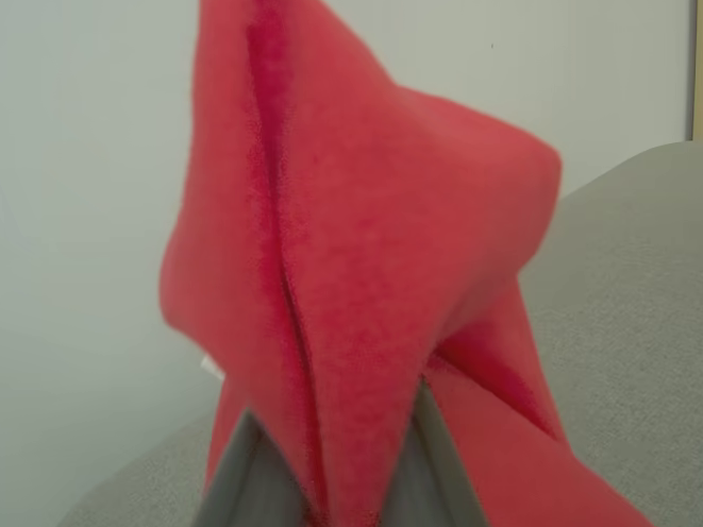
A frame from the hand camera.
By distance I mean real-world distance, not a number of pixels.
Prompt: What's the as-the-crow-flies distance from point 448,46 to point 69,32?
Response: 58 cm

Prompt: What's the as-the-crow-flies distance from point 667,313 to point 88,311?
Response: 57 cm

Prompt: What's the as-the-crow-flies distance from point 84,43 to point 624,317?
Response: 55 cm

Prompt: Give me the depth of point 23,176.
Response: 51 cm

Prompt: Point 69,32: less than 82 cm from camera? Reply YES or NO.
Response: YES

